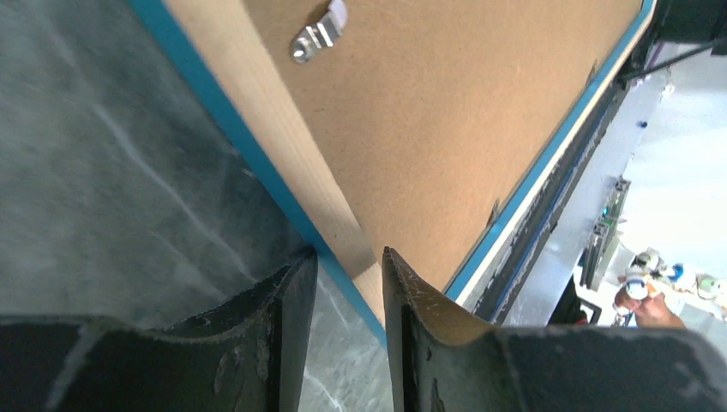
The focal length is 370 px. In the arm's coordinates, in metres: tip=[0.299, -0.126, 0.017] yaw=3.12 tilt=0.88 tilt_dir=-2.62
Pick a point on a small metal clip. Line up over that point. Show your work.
Small metal clip: at (319, 34)
Going straight down, the gripper lands at: (347, 251)
Gap right in the picture ~ -0.009 m
Gap up in the picture ~ 0.080 m
Picture right, in the arm's axes = (cos(yaw), sin(yaw)) = (cos(3.12), sin(3.12)) = (-1.000, 0.022)
Picture up, in the arm's axes = (-sin(yaw), cos(yaw)) = (-0.022, -1.000)
Move = gap right * picture right + gap up * picture up = -0.009 * (-1.000, 0.022) + 0.080 * (-0.022, -1.000) = (0.007, -0.080) m
New position = tip + move = (0.299, -0.126) + (0.007, -0.080) = (0.306, -0.206) m
Distance to move = sqrt(0.007**2 + (-0.080)**2) = 0.080 m
Lined up to begin with (within 0.02 m)? 0.080 >= 0.02, so no
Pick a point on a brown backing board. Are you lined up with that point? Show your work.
Brown backing board: at (430, 105)
Going straight down, the gripper lands at: (347, 251)
Gap right in the picture ~ 0.054 m
Gap up in the picture ~ 0.050 m
Picture right, in the arm's axes = (cos(yaw), sin(yaw)) = (cos(3.12), sin(3.12)) = (-1.000, 0.022)
Picture up, in the arm's axes = (-sin(yaw), cos(yaw)) = (-0.022, -1.000)
Move = gap right * picture right + gap up * picture up = 0.054 * (-1.000, 0.022) + 0.050 * (-0.022, -1.000) = (-0.055, -0.049) m
New position = tip + move = (0.299, -0.126) + (-0.055, -0.049) = (0.244, -0.175) m
Distance to move = sqrt((-0.055)**2 + (-0.049)**2) = 0.074 m
Lined up (within 0.02 m)? 0.074 >= 0.02, so no
